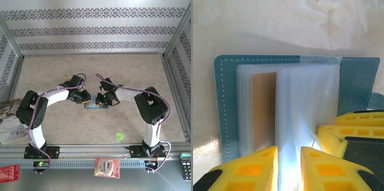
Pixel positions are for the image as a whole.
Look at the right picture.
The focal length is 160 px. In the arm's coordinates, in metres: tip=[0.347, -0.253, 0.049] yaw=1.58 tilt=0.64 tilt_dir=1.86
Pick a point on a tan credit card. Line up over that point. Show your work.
Tan credit card: at (263, 111)
Going straight down, the gripper lands at: (279, 145)
Offset right in the picture ≈ -0.009 m
Offset up in the picture ≈ 0.024 m
Picture right, in the arm's axes = (cos(yaw), sin(yaw)) = (cos(1.58), sin(1.58)) = (-0.009, 1.000)
Picture up, in the arm's axes = (-sin(yaw), cos(yaw)) = (-1.000, -0.009)
Move = offset right * picture right + offset up * picture up = -0.009 * (-0.009, 1.000) + 0.024 * (-1.000, -0.009) = (-0.024, -0.009) m
Target = tip + move = (0.347, -0.253) + (-0.024, -0.009) = (0.323, -0.262) m
Length of the move = sqrt((-0.024)^2 + (-0.009)^2) = 0.026 m
Lined up to begin with (within 0.02 m)? 0.026 >= 0.02, so no
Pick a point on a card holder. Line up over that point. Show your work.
Card holder: at (227, 103)
Going straight down, the gripper lands at: (279, 145)
Offset right in the picture ≈ -0.026 m
Offset up in the picture ≈ 0.028 m
Picture right, in the arm's axes = (cos(yaw), sin(yaw)) = (cos(1.58), sin(1.58)) = (-0.009, 1.000)
Picture up, in the arm's axes = (-sin(yaw), cos(yaw)) = (-1.000, -0.009)
Move = offset right * picture right + offset up * picture up = -0.026 * (-0.009, 1.000) + 0.028 * (-1.000, -0.009) = (-0.028, -0.026) m
Target = tip + move = (0.347, -0.253) + (-0.028, -0.026) = (0.319, -0.279) m
Length of the move = sqrt((-0.028)^2 + (-0.026)^2) = 0.038 m
Lined up to begin with (within 0.02 m)? 0.038 >= 0.02, so no
